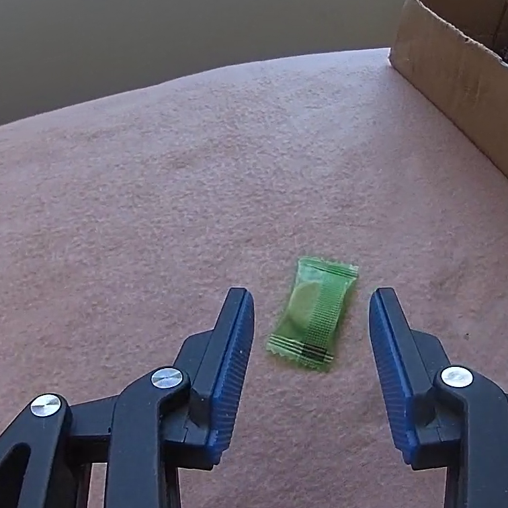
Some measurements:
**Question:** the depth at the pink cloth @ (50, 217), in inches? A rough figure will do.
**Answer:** The depth is 7 in.

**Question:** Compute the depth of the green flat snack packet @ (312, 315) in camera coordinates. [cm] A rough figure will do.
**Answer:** It's 15 cm away.

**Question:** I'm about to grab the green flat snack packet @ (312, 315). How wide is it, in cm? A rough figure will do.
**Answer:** The green flat snack packet @ (312, 315): about 2 cm.

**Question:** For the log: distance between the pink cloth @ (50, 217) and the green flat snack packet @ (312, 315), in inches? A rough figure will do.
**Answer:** I get 5 in.

